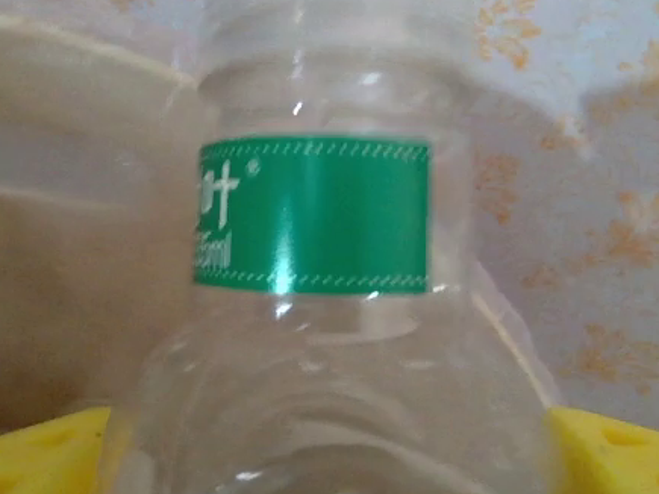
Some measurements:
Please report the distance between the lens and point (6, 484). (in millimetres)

71 millimeters

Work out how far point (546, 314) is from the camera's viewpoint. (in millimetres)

364 millimeters

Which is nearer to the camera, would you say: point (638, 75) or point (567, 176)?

point (638, 75)

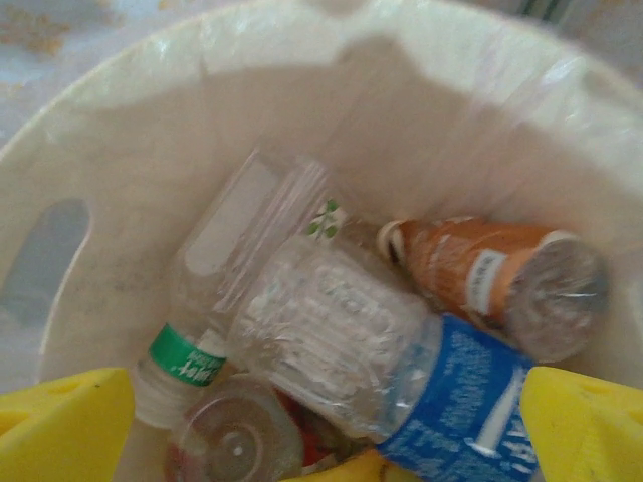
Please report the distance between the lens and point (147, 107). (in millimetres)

169 millimeters

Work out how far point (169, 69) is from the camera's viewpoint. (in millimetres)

162 millimeters

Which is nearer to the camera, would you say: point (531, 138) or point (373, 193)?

point (531, 138)

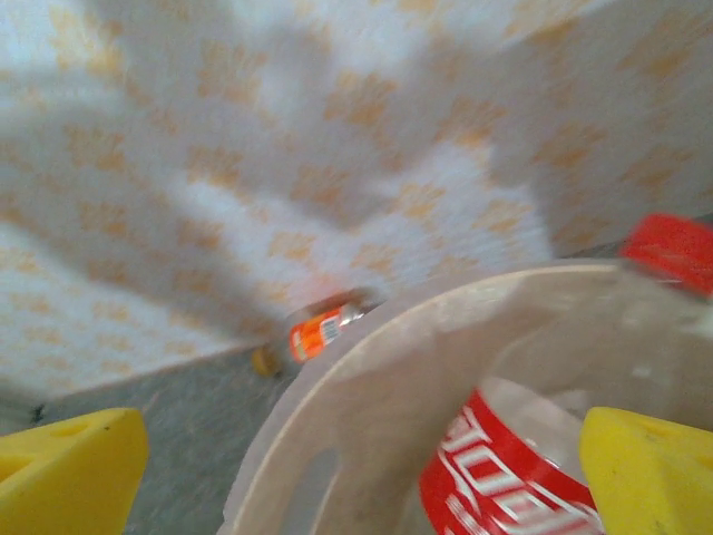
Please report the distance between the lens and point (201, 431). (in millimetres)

604 millimeters

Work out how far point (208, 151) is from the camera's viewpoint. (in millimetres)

368 millimeters

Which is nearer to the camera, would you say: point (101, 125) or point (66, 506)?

point (66, 506)

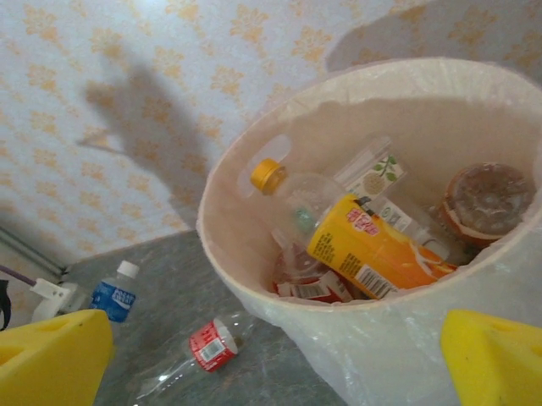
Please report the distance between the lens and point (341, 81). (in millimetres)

343 millimeters

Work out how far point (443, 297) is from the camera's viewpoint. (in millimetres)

151 millimeters

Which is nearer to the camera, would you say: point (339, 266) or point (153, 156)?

point (339, 266)

